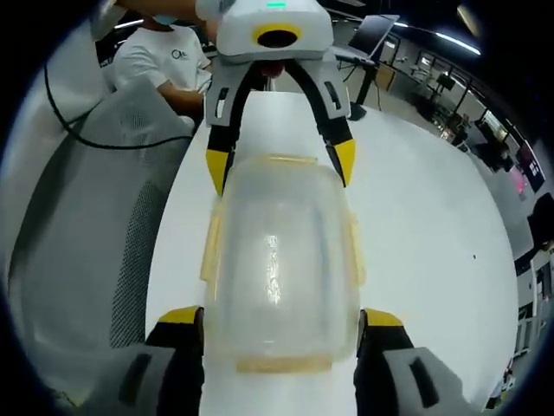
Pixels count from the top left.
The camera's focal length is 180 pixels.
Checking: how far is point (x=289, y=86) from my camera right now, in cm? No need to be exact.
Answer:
200 cm
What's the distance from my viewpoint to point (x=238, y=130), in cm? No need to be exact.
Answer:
15 cm
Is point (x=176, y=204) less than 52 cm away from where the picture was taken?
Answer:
yep
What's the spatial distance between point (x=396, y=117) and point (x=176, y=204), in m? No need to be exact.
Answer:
0.68 m
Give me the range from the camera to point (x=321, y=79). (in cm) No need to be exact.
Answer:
11 cm
